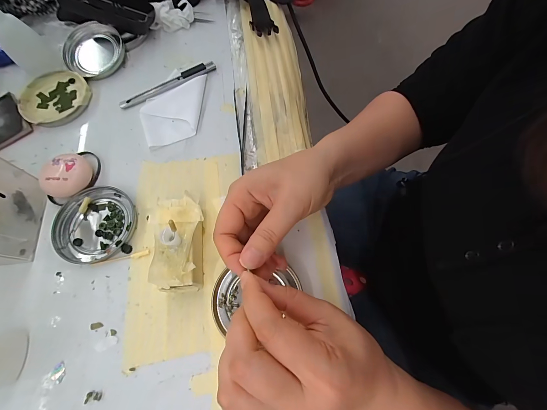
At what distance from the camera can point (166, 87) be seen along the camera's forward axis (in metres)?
0.323

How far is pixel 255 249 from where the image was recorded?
0.184 meters

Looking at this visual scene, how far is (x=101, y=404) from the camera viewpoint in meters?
0.214

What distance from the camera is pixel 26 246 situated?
25.9 cm

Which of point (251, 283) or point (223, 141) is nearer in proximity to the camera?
point (251, 283)

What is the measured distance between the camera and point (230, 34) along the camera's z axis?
0.360m

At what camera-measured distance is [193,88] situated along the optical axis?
319 mm

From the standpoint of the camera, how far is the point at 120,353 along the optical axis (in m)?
0.227

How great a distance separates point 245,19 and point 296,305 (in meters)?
0.384

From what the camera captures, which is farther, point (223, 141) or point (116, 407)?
point (223, 141)

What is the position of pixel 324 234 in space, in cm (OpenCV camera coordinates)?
(5.1, 3.0, 26.1)

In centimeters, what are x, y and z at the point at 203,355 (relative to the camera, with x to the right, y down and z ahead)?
(-6.1, 13.0, 22.4)

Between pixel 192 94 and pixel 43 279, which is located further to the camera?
pixel 192 94

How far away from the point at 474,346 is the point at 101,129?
423 mm

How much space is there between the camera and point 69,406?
21.3 centimetres

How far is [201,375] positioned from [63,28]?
0.467m

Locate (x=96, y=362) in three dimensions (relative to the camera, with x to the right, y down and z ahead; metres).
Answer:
(-0.153, 0.137, 0.224)

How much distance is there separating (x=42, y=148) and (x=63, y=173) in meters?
0.077

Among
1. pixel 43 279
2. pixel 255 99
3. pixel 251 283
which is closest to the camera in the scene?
pixel 251 283

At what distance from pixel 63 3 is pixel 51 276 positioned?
1.081ft

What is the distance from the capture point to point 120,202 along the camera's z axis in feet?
0.902

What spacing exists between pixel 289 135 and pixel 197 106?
118 mm

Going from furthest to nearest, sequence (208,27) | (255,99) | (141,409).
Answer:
(208,27) → (255,99) → (141,409)
